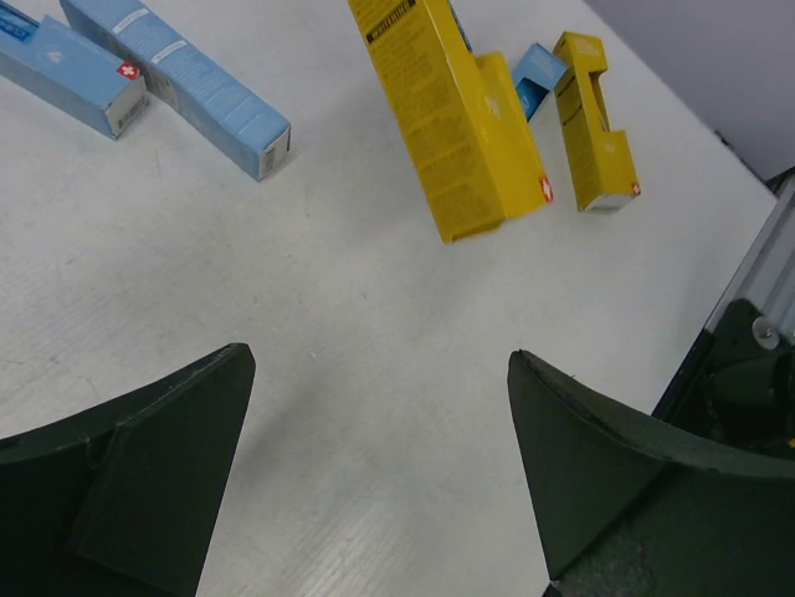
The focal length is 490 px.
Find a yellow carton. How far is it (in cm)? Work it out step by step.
Pixel: (454, 100)
Edges: (399, 123), (511, 79)
Span in the image = sqrt((511 - 399)^2 + (123 - 79)^2) = 120 px
Physical span ≈ 4.6 cm
Depth = focal length * physical span / span in the image = 490 * 4.6 / 120 = 18.8 cm
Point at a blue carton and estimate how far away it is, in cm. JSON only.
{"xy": [221, 108], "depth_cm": 30.2}
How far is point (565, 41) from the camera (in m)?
0.42
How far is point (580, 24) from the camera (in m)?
0.48
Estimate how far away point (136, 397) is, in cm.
10.1
